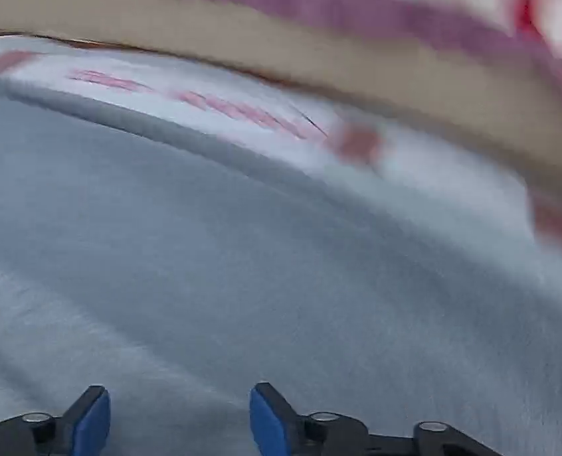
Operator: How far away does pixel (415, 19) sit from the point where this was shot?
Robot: 38.5 cm
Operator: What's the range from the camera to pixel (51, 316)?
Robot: 23.3 cm
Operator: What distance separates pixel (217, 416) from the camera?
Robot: 20.5 cm
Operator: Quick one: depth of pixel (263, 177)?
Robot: 32.8 cm
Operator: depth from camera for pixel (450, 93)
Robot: 42.6 cm
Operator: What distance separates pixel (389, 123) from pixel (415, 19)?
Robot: 10.1 cm
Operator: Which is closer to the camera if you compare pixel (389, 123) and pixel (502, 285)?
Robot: pixel (502, 285)
